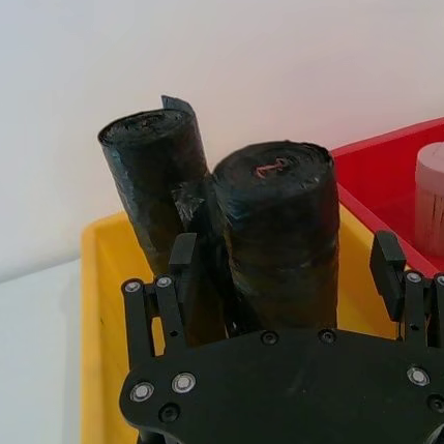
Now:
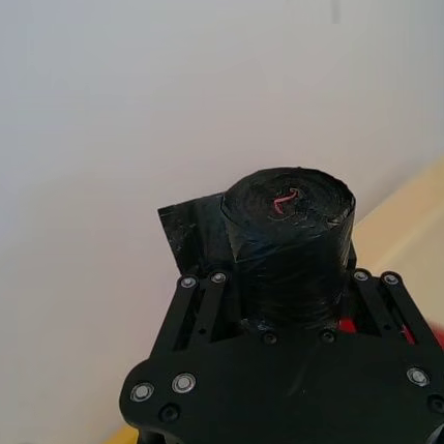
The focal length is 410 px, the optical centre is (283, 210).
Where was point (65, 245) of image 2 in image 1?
out of view
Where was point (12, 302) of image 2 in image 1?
[182, 19]
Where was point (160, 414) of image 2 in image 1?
on the gripper
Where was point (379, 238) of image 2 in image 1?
out of view
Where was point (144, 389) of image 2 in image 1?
on the gripper
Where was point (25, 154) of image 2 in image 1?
out of view
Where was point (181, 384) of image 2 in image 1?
on the gripper
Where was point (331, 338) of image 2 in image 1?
on the gripper
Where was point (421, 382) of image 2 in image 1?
on the gripper
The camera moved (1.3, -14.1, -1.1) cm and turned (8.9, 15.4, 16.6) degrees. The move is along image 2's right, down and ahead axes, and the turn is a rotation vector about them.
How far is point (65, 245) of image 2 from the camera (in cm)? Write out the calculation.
Match in image 1: out of view, so can't triangulate
Estimated depth ≈ 35.0 cm
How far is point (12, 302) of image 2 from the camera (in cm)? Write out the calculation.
Match in image 1: (182, 19)
Lens distortion: small
Without the rotation = (182, 19) rotated by (-8.9, -15.4, -16.6) degrees = (17, 128)
Disparity in y = 128 − 302 = -174 px
Pixels from centre = 128 − 210 = -82 px
Depth = (focal length × move down − pixels from centre × move ahead) ÷ disparity = (410 × (-14.1) − (-82) × (-1.1)) ÷ (-174) = (-5781 − 90.2) ÷ (-174) = -5871.2 ÷ (-174) = 33.7 cm
